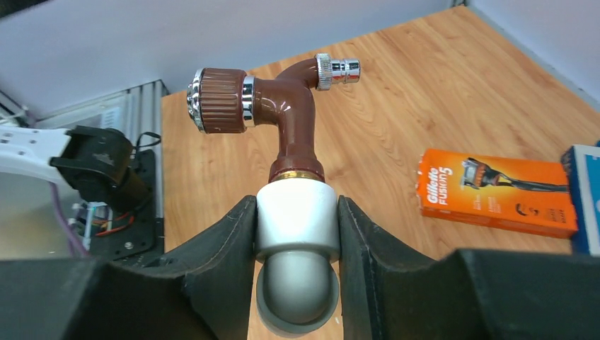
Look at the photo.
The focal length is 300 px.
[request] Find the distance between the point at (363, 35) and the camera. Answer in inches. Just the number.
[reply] 26.4
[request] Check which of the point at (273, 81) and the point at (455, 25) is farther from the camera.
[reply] point at (455, 25)
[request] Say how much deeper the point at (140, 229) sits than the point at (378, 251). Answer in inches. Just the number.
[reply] 15.0
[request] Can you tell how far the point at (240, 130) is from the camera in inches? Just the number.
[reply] 6.7
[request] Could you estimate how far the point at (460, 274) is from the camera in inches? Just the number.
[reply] 1.4
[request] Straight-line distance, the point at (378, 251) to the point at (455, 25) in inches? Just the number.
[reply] 28.6
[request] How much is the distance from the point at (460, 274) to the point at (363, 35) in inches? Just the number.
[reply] 28.2
